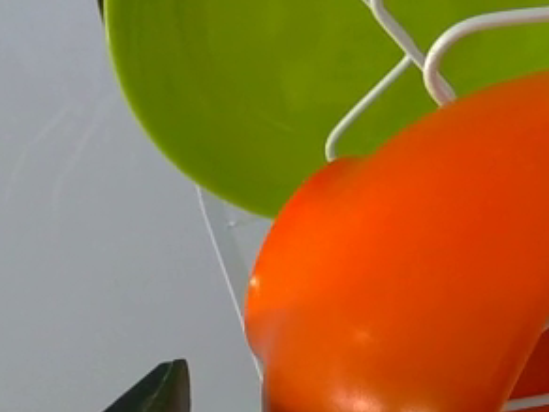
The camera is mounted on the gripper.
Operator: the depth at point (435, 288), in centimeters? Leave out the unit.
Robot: 8.3
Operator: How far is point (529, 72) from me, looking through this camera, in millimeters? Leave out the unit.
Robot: 223
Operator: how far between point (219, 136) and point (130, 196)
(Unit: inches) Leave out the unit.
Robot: 10.3
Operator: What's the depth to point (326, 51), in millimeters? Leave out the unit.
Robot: 218
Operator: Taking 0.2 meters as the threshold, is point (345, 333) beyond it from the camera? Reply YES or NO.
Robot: NO
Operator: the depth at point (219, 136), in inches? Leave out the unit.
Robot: 9.2
